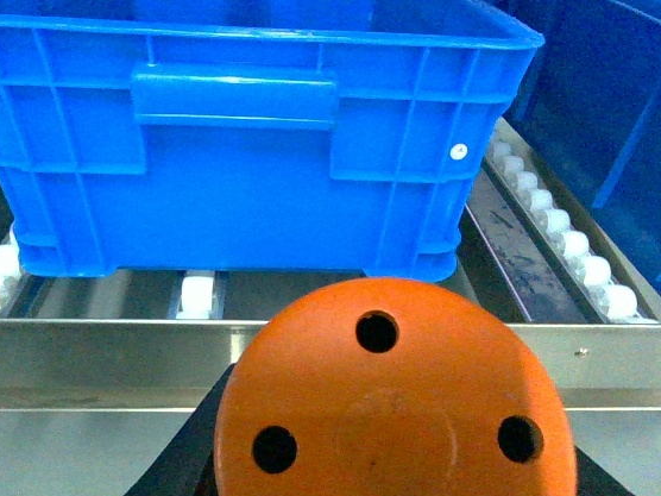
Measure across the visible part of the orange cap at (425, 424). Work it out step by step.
Physical size ≈ 4.9 cm
Endpoints: (215, 424), (568, 424)
Size in the image = 568 − 215 = 353 px
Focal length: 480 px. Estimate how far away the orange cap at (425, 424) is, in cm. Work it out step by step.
Depth = focal length × physical size / size in the image = 480 × 4.9 / 353 = 6.7 cm
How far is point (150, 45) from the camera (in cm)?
22.6
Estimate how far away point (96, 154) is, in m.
0.270
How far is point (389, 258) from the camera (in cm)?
32.5
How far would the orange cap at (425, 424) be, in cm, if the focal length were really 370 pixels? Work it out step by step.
Depth = focal length × physical size / size in the image = 370 × 4.9 / 353 = 5.1 cm
